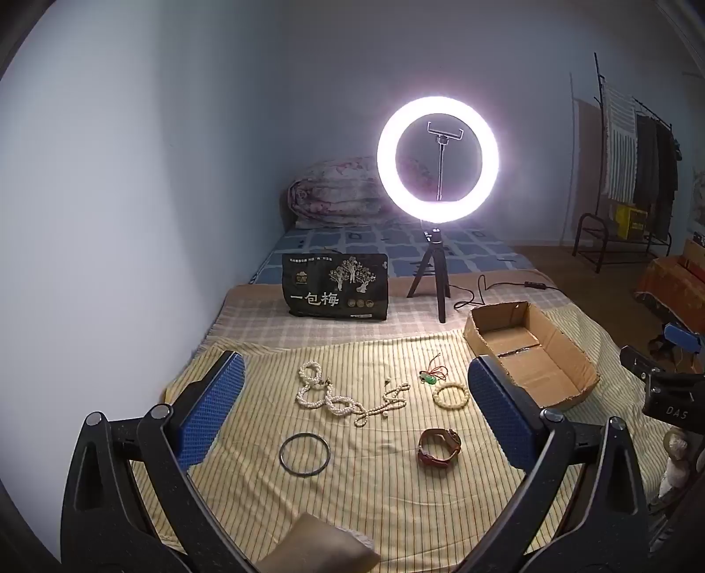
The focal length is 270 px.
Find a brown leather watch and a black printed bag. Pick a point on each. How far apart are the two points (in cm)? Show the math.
Brown leather watch: pixel (451, 438), depth ≈ 30.9 cm
Black printed bag: pixel (326, 285), depth ≈ 59.5 cm
Difference across the image ≈ 28.1 cm
Depth difference = 59.5 - 30.9 = 28.6 cm
Total distance = √(difference across the image² + depth difference²) = √(28.1² + 28.6²) = 40.1 cm
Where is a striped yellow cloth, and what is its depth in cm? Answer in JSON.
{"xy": [380, 492], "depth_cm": 26.2}
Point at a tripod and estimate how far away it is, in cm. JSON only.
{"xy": [434, 249], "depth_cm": 57.8}
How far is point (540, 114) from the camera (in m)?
1.418
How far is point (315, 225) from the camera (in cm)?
131.0
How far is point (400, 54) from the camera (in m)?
1.303
